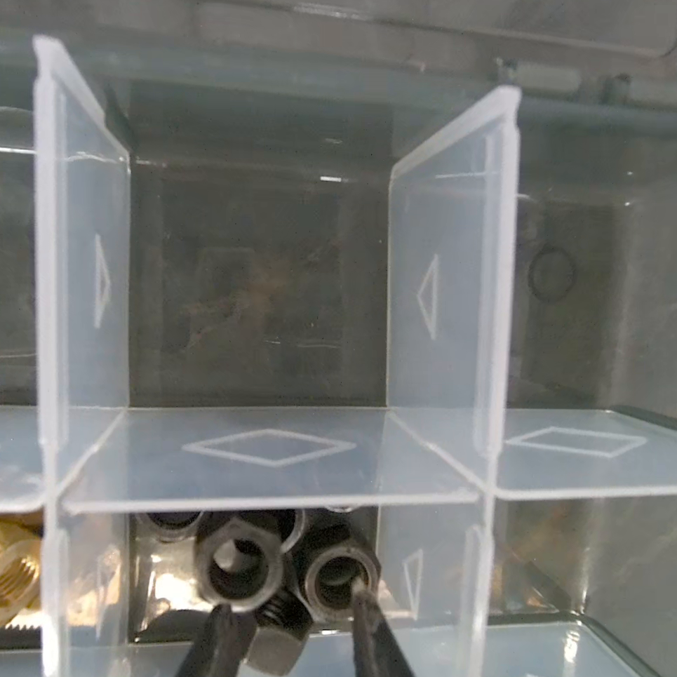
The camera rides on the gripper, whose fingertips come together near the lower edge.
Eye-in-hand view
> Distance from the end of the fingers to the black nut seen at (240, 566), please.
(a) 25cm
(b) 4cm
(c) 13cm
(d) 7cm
b
